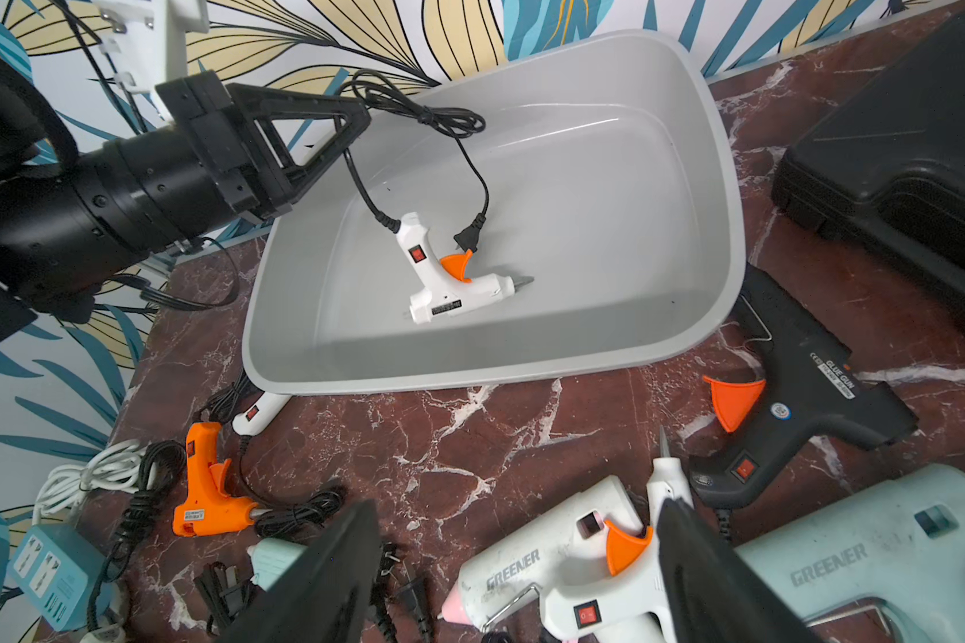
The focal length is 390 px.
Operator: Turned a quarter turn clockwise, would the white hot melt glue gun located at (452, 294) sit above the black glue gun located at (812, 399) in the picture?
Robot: yes
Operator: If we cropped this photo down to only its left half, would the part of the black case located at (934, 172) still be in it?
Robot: no
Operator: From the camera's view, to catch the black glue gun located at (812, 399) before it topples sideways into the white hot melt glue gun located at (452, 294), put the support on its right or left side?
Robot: left
